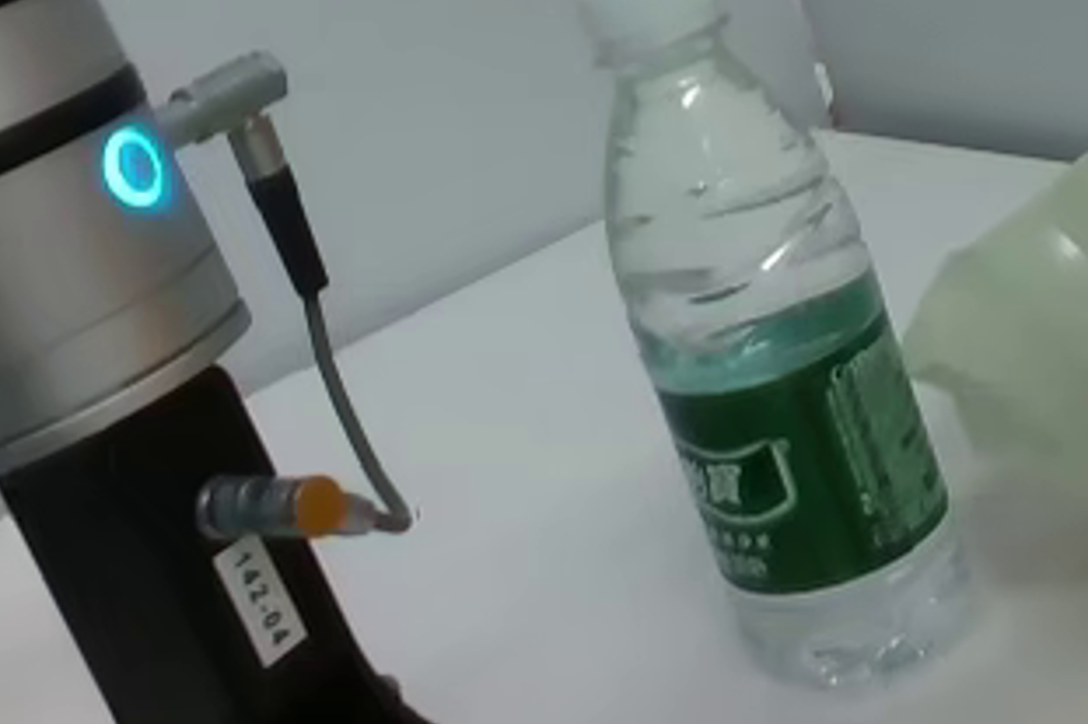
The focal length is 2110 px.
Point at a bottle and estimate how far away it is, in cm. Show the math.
Position in the image: (736, 250)
Opposite edges: (642, 356), (871, 279)
Span in pixels = √((871 - 642)² + (356 - 279)²) = 242 px
Physical span ≈ 5.7 cm
Depth = focal length × physical span / span in pixels = 2110 × 5.7 / 242 = 49.7 cm
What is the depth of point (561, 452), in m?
0.71
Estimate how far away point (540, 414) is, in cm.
74.8
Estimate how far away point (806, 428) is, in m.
0.49
